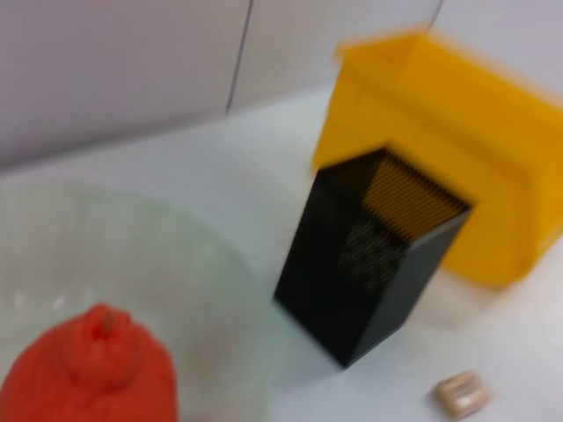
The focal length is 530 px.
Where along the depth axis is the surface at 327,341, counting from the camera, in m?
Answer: 0.305 m
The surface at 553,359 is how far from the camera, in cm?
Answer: 34.4 cm
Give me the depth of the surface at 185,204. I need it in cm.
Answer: 36.3 cm
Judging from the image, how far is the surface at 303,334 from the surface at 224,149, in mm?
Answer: 168 mm
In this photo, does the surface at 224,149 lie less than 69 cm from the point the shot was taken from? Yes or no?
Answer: yes
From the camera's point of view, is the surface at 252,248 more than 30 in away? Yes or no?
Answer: no
